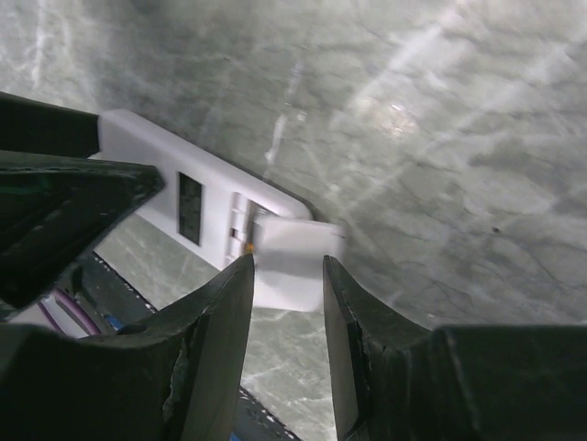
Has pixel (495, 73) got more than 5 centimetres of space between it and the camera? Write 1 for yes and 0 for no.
1
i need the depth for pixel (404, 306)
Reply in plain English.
Estimated at 15.2 centimetres.
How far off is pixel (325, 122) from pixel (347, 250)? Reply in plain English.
My estimate is 5.5 centimetres.
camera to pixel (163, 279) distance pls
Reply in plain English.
Roughly 25.4 centimetres from the viewpoint.
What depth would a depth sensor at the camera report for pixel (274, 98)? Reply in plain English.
About 14.8 centimetres from the camera.
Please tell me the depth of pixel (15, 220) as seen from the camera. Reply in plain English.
Depth: 13.5 centimetres.
